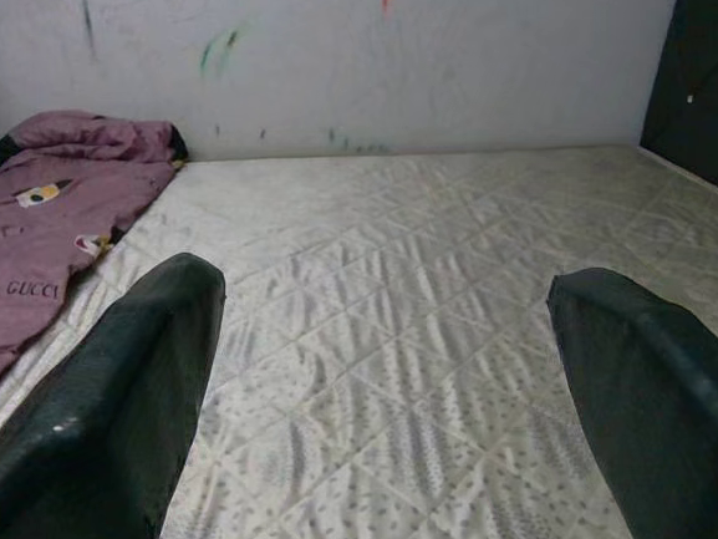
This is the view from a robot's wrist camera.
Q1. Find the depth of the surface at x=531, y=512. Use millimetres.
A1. About 466 millimetres.

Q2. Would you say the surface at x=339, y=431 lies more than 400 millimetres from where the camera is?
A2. Yes

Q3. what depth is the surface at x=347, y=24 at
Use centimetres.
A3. Its depth is about 118.8 centimetres.

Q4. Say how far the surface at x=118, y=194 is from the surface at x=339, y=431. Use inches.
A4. About 30.0 inches apart.

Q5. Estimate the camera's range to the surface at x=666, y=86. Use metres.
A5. Somewhere near 1.226 metres.

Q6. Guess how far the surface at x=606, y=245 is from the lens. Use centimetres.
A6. Maybe 90.0 centimetres.

